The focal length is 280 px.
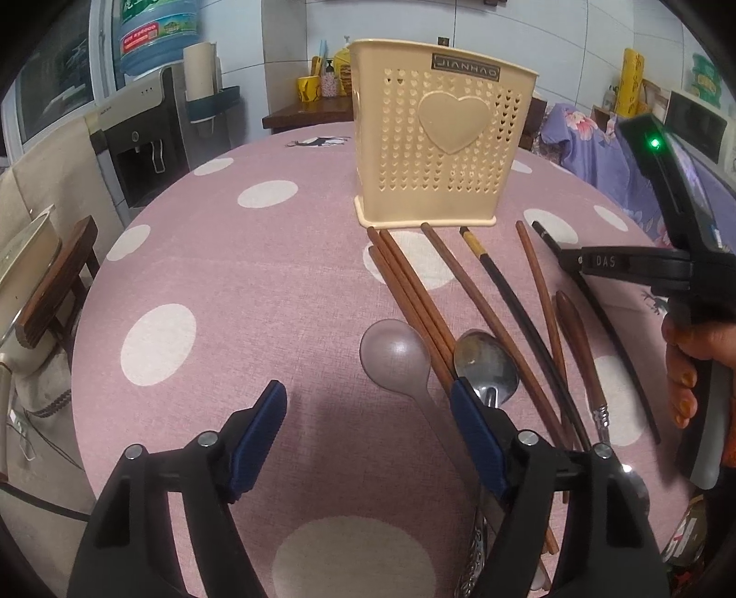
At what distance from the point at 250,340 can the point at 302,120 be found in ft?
2.483

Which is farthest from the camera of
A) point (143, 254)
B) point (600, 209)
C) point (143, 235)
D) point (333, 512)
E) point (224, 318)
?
point (600, 209)

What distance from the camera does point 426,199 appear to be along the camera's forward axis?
0.218 m

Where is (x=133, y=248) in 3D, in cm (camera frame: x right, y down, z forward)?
(-26.5, -6.8, 22.9)

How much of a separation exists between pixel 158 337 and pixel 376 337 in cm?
15.2

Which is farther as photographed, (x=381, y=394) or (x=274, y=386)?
(x=381, y=394)

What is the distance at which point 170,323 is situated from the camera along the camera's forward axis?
0.540 ft

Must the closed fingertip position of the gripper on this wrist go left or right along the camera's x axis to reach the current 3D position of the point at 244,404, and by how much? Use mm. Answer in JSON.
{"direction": "left", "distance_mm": 65}

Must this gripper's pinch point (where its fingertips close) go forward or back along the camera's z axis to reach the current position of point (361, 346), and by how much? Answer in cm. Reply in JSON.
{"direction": "forward", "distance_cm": 1.9}

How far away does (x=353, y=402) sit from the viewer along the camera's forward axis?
136 millimetres

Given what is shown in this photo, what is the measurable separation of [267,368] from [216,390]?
0.107 feet

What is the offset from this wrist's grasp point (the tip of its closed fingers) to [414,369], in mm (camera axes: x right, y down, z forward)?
(23, -4, 8)

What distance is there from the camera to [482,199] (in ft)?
0.733

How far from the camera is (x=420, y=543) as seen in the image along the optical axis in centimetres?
8.9

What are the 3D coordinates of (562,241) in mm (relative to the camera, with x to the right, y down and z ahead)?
(201, -69, 237)

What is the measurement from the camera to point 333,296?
0.182 meters

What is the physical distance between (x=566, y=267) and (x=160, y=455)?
289 mm

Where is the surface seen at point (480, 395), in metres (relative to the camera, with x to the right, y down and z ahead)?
(0.054, 0.042, 0.124)

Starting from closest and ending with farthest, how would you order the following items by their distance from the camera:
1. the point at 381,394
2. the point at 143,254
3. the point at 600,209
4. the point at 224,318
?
1. the point at 381,394
2. the point at 224,318
3. the point at 143,254
4. the point at 600,209

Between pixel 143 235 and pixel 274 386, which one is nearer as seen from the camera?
pixel 274 386

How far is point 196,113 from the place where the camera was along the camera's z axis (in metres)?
0.498

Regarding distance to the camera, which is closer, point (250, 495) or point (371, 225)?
point (250, 495)

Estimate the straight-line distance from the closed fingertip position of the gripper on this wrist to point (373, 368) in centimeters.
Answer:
1.1

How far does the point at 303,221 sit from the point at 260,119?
76.2cm

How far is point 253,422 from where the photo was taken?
0.083 m

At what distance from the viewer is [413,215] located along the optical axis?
23.0cm

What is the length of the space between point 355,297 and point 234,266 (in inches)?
4.02
